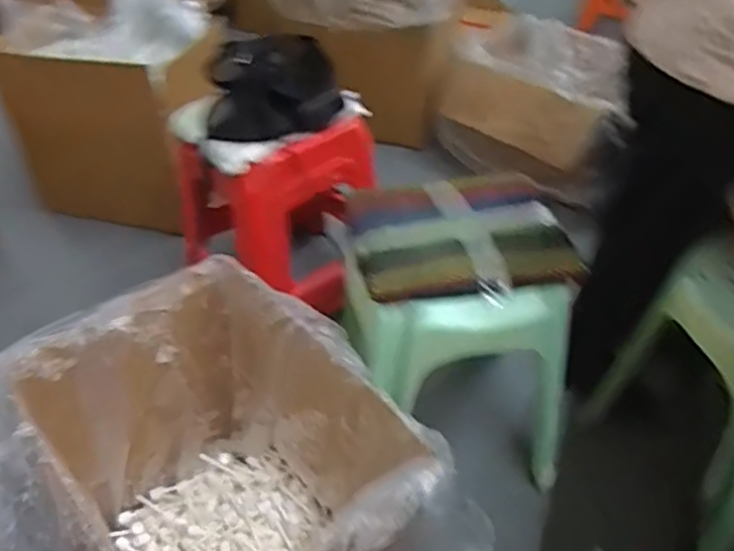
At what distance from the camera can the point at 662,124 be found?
3.031 ft

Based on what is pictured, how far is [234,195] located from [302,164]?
141 mm

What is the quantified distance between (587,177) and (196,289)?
1069mm

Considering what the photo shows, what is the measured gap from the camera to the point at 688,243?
3.359 ft

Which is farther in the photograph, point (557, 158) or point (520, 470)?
point (557, 158)

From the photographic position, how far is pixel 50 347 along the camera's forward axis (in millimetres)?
789

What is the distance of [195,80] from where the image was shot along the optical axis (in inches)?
56.89

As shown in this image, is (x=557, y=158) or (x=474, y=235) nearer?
(x=474, y=235)

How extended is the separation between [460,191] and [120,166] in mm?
944

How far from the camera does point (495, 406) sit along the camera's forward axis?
124.9cm

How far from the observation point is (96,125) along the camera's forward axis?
59.01 inches

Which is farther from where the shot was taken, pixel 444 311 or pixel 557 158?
pixel 557 158

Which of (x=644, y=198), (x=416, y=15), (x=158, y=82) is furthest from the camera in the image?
(x=416, y=15)

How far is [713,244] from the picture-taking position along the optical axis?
984 millimetres

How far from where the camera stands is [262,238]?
1.27 metres

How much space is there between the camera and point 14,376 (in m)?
0.78

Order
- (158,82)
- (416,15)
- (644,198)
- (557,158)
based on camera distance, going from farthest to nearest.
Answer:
(416,15) → (557,158) → (158,82) → (644,198)

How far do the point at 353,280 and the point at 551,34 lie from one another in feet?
4.42

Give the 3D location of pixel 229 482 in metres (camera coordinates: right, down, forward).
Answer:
(-0.216, 0.323, 1.027)

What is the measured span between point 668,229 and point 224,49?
81.1 centimetres

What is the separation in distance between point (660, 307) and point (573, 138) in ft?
2.07

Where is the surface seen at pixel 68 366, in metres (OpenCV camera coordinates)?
(-0.377, 0.115, 0.809)

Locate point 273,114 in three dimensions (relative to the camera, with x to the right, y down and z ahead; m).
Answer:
(-0.169, -0.292, 1.168)
